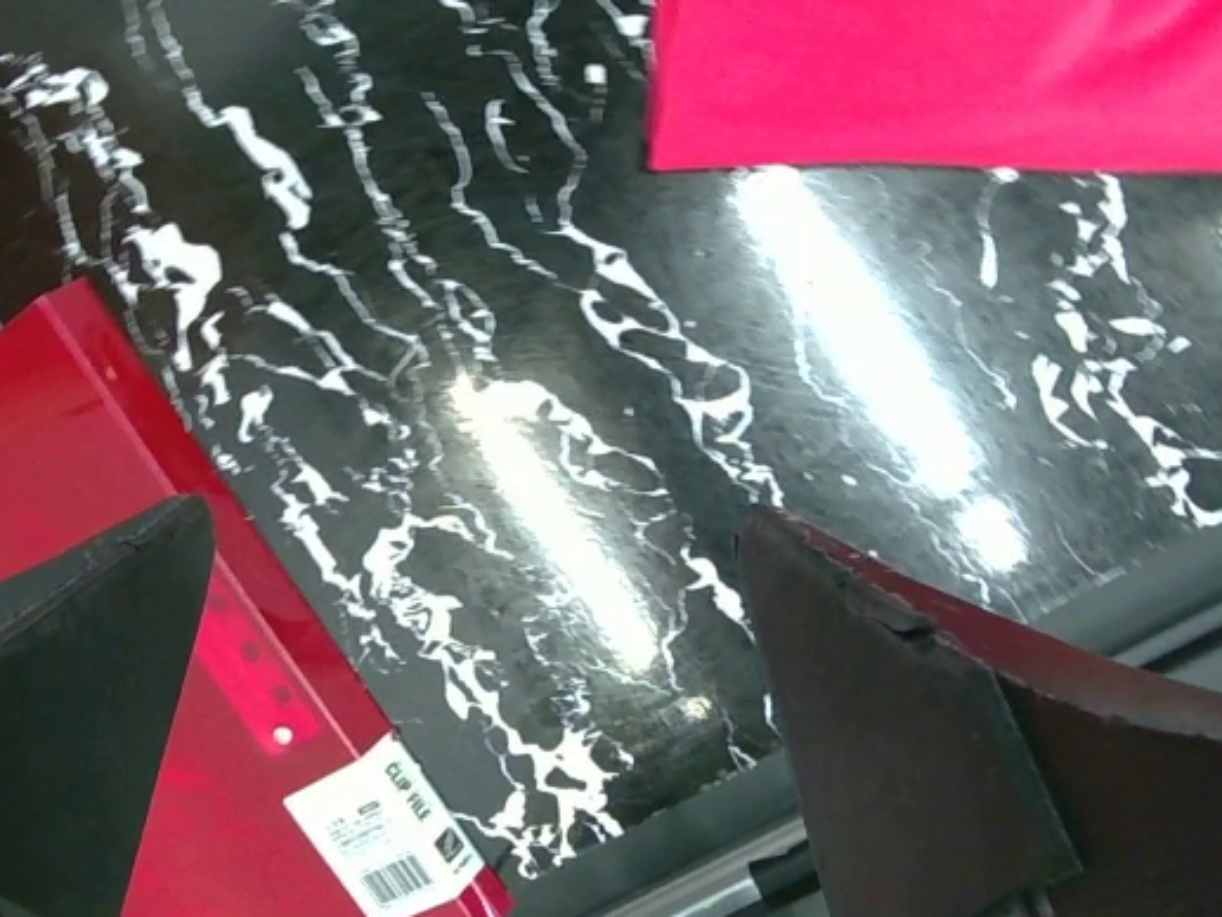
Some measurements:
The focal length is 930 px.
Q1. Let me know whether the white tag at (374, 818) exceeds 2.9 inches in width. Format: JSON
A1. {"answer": false}

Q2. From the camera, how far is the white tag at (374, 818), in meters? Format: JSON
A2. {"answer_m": 0.375}

